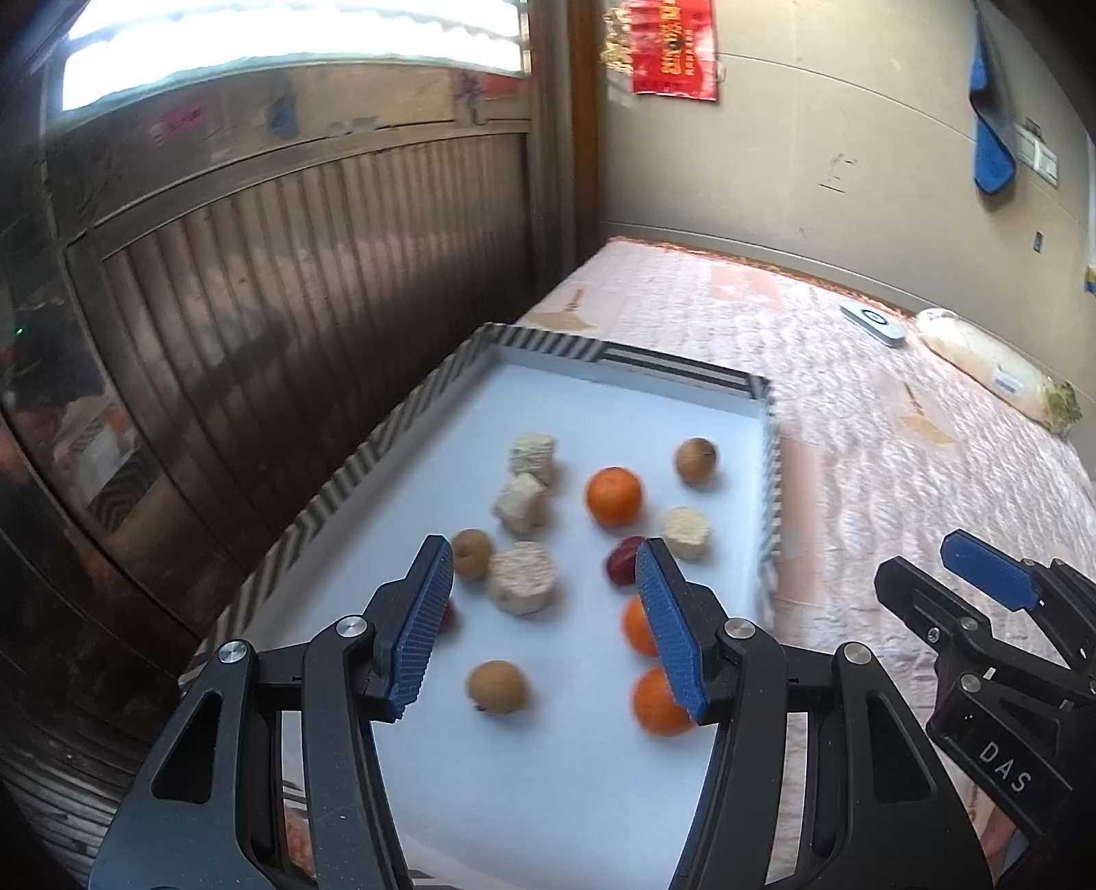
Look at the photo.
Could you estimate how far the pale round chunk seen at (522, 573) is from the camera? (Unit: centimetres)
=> Around 18.2cm.
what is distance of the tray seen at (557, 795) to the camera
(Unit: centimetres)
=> The camera is 12.5cm from the tray seen at (557, 795).
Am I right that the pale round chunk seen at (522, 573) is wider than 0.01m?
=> Yes
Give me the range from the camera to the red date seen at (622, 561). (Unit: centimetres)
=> About 18.8cm from the camera.
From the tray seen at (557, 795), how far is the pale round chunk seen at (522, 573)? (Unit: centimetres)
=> Around 10.1cm.
